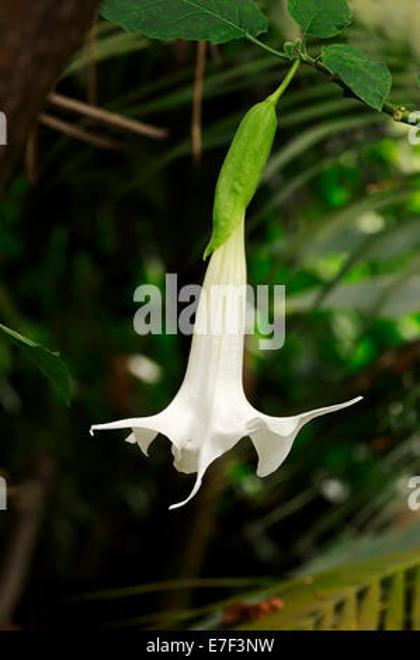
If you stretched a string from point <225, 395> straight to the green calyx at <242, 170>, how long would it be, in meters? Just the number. 0.139
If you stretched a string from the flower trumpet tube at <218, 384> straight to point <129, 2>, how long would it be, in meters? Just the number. 0.239
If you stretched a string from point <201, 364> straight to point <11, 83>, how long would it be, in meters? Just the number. 0.239
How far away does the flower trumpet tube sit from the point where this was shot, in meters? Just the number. 0.898
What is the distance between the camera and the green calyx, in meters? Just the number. 0.875
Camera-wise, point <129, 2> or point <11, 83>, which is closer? point <129, 2>
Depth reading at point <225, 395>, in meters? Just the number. 0.888
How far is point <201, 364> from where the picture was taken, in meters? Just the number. 0.910
